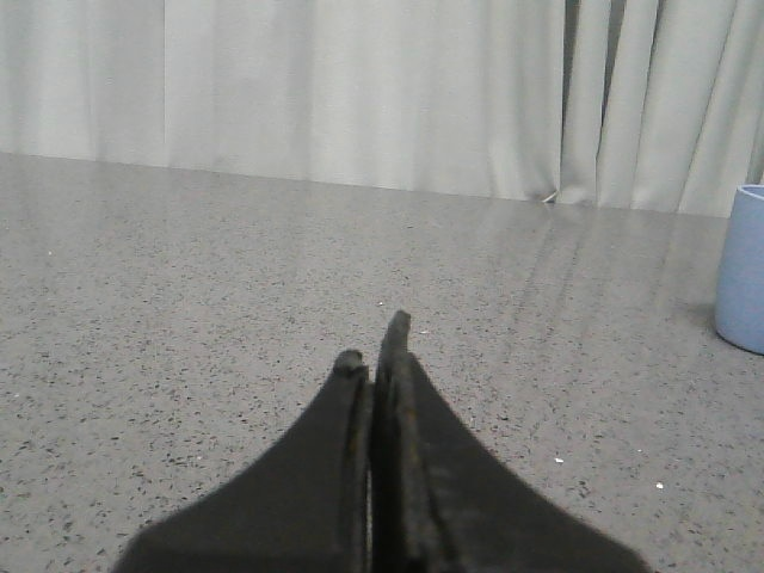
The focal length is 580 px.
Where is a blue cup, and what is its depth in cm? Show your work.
Position in the image: (743, 285)
Endpoints: (739, 186), (739, 347)
Size in pixels = 347 − 186 = 161 px
Real size ≈ 11.1 cm
Depth = focal length × real size ÷ size in pixels = 580 × 11.1 ÷ 161 = 40.0 cm
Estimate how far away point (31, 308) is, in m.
0.361
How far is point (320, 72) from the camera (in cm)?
73.6
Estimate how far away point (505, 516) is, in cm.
6.5
